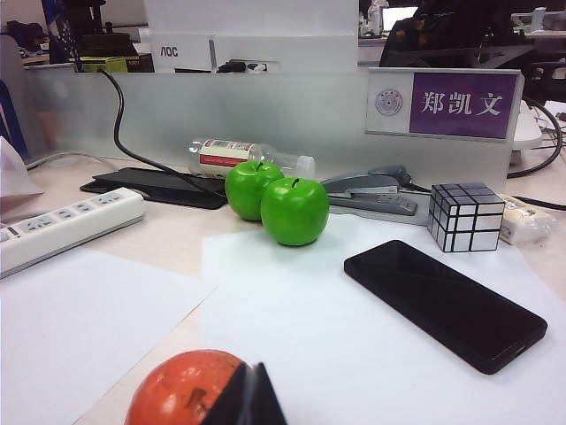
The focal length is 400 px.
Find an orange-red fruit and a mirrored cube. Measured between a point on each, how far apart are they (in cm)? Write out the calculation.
Orange-red fruit: at (187, 388), depth ~ 20.7 cm
Mirrored cube: at (468, 217), depth ~ 42.3 cm
Difference in the image plane ~ 25.5 cm
Depth difference = 42.3 - 20.7 = 21.6 cm
Total distance = sqrt(difference in the image plane**2 + depth difference**2) = sqrt(25.5**2 + 21.6**2) = 33.4 cm
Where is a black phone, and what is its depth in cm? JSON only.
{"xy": [444, 302], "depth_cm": 35.0}
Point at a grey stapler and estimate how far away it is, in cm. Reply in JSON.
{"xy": [371, 194], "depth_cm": 53.7}
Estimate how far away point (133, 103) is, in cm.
73.2
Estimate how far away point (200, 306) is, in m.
0.379
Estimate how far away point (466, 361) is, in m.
0.303
